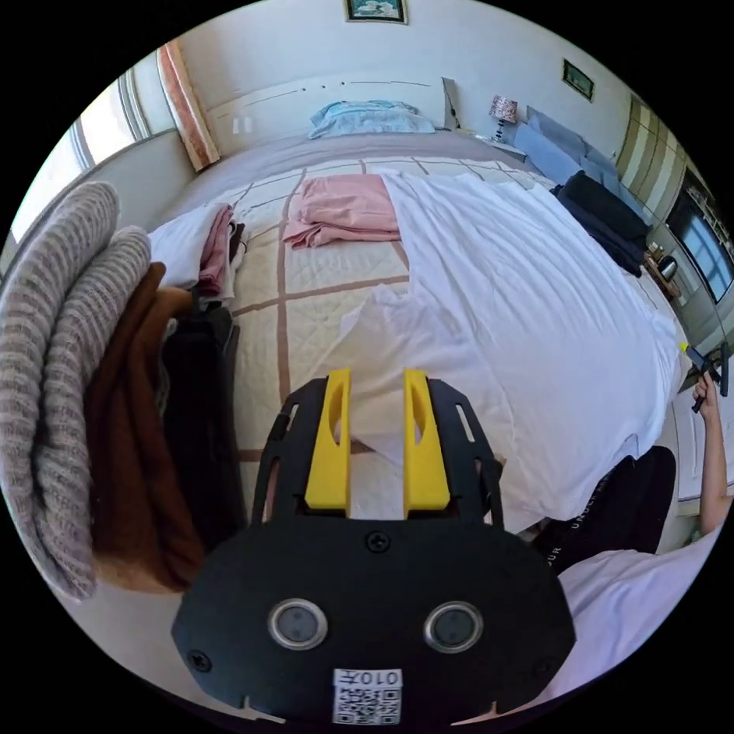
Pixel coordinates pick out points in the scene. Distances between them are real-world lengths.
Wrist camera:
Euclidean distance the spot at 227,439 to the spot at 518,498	31.7 cm
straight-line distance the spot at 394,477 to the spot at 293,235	37.1 cm
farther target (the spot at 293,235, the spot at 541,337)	the spot at 293,235
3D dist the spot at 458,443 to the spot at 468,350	17.9 cm
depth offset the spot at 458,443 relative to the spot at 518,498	-9.8 cm
